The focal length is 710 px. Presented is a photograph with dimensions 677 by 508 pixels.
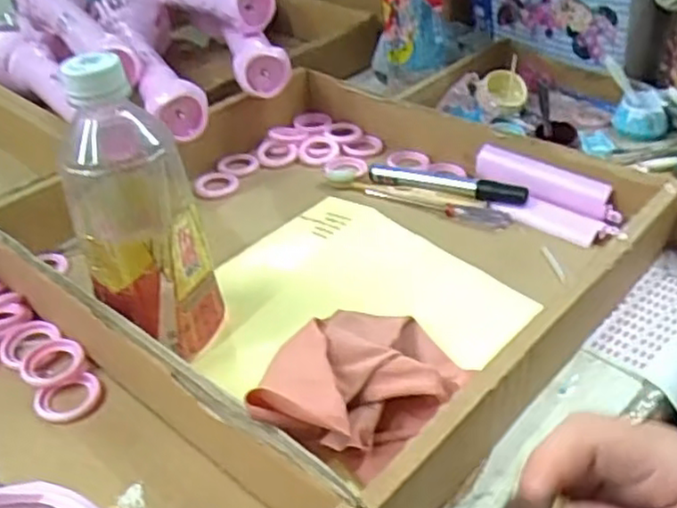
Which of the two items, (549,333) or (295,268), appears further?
(295,268)

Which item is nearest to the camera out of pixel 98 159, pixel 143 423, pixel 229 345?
pixel 98 159

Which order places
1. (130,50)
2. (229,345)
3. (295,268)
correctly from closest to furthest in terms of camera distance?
(229,345), (295,268), (130,50)

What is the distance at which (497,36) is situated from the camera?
0.757 meters

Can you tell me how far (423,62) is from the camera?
0.693 m

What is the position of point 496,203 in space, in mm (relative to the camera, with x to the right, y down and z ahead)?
(123, -39, 552)

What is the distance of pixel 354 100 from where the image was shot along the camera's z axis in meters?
0.657

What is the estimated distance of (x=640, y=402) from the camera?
1.340ft

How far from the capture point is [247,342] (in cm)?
45.5

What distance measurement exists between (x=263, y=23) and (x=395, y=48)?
12.9cm

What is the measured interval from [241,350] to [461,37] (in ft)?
1.545

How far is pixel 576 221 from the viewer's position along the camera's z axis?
535mm

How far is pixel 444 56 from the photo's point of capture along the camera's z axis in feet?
2.319

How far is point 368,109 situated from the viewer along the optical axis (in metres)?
0.653

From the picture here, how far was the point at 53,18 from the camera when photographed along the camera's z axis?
72.0 centimetres

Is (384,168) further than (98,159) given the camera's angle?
Yes

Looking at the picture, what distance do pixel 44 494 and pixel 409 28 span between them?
1.789 feet

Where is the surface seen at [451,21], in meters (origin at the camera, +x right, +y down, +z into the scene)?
(0.118, -0.243, 0.742)

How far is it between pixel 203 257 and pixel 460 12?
0.456 metres

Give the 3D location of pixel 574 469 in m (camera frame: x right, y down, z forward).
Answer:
(0.081, 0.074, 0.244)

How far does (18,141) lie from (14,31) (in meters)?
0.150

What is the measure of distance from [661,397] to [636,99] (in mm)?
342

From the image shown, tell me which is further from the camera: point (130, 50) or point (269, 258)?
point (130, 50)
